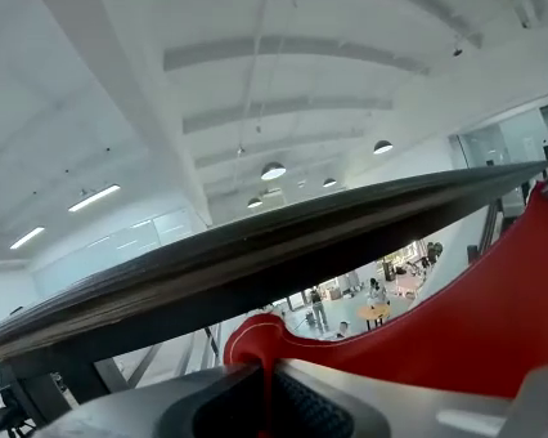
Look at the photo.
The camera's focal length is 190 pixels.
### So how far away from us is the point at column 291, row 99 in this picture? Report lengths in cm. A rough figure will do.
About 400cm

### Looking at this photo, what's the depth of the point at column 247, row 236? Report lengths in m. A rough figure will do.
About 0.14m

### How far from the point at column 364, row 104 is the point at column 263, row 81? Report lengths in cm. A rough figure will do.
About 287cm

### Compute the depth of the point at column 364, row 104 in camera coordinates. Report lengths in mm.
About 4672mm

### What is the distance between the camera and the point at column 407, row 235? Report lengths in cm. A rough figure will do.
About 18cm

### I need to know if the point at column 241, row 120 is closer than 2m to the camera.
Nope

